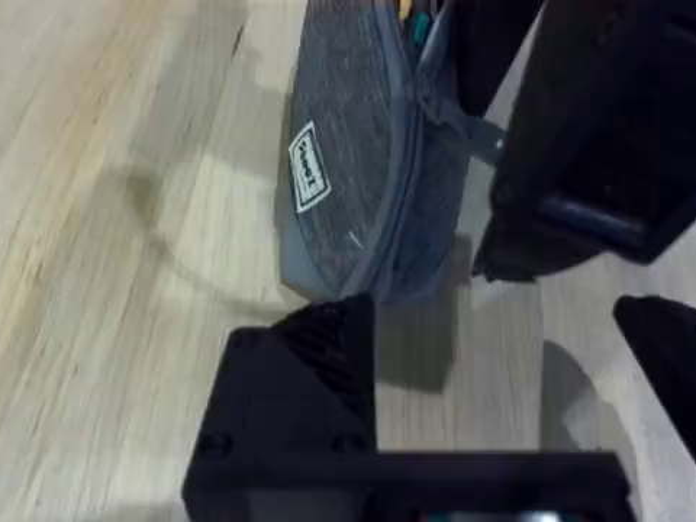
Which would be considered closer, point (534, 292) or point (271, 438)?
point (271, 438)

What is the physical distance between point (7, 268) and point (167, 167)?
0.08 metres

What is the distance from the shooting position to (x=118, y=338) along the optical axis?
0.23m

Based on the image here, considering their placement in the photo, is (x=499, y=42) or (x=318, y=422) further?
(x=499, y=42)

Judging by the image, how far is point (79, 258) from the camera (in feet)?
0.81

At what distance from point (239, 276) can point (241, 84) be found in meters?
0.12

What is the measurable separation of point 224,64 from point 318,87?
0.341 ft

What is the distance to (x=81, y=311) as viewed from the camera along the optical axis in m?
0.24

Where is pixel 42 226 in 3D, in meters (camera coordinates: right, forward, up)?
(-0.140, 0.252, 0.016)

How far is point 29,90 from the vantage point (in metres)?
0.29

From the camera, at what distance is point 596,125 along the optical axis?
0.09 m

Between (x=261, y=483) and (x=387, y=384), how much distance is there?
0.12 metres

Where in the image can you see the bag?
(351,173)

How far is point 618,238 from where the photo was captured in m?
0.10

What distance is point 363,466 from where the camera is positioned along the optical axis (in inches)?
4.80

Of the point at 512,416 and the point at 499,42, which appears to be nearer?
the point at 499,42

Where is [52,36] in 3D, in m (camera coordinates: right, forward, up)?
(-0.165, 0.306, 0.125)

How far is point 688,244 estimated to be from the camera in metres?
0.29
